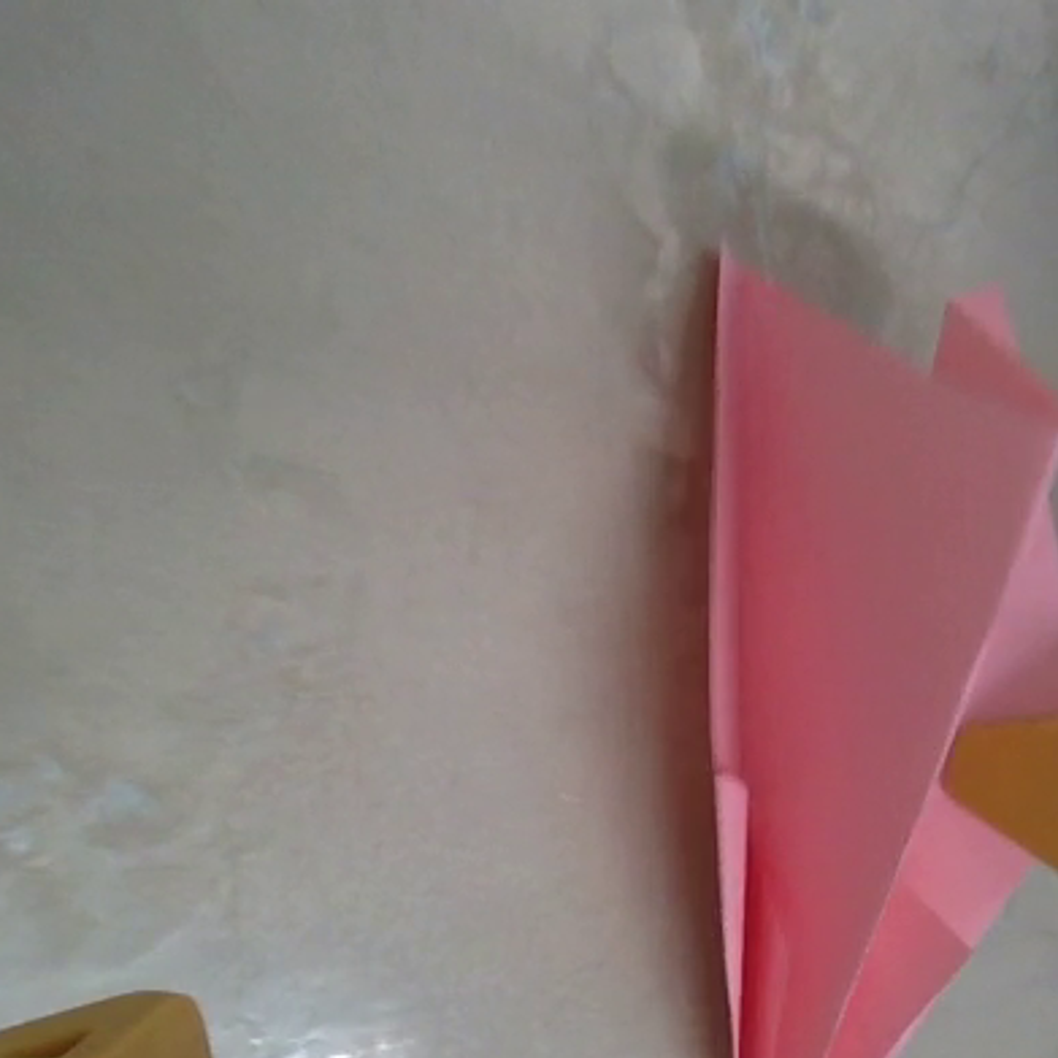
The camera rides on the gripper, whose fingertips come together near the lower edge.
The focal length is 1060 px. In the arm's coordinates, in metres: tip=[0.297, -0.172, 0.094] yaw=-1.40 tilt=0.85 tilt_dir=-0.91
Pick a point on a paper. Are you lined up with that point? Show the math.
Paper: at (886, 583)
Spot straight below the gripper: (239, 846)
Error right in the image ≈ 0.084 m
Error up in the image ≈ 0.037 m
Image right, in the arm's axes = (cos(yaw), sin(yaw)) = (cos(-1.40), sin(-1.40)) = (0.170, -0.985)
Image up, in the arm's axes = (-sin(yaw), cos(yaw)) = (0.985, 0.170)
Move = error right × image right + error up × image up = 0.084 × (0.170, -0.985) + 0.037 × (0.985, 0.170) = (0.051, -0.076) m
New position = tip + move = (0.297, -0.172) + (0.051, -0.076) = (0.348, -0.248) m
Distance to move = √(0.051² + (-0.076)²) = 0.092 m
Lined up (within 0.02 m)? 0.092 ≥ 0.02, so no
